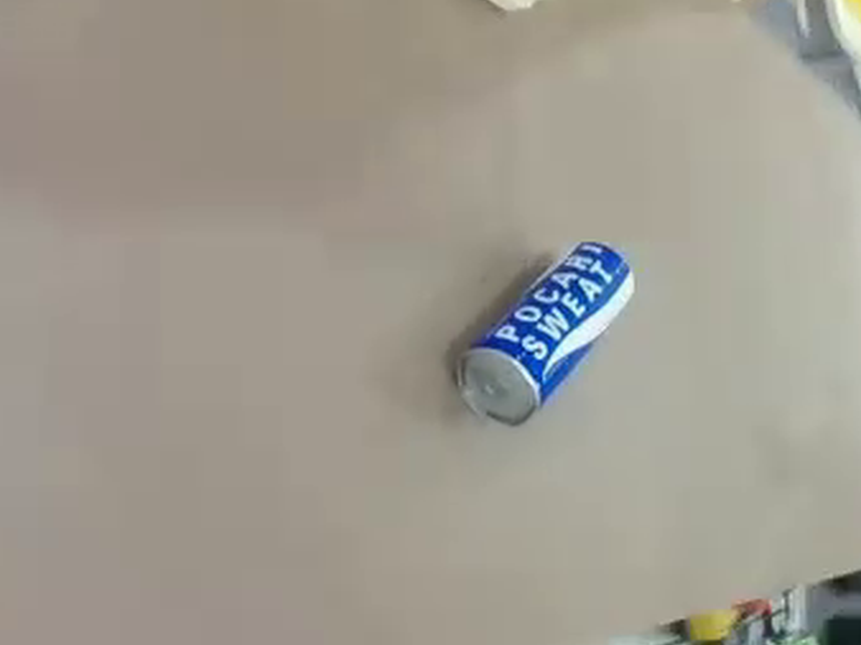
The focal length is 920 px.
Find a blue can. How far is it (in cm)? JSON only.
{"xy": [528, 353], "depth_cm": 49.1}
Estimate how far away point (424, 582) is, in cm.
47.8
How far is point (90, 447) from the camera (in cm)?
34.9
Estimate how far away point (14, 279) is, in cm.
32.8
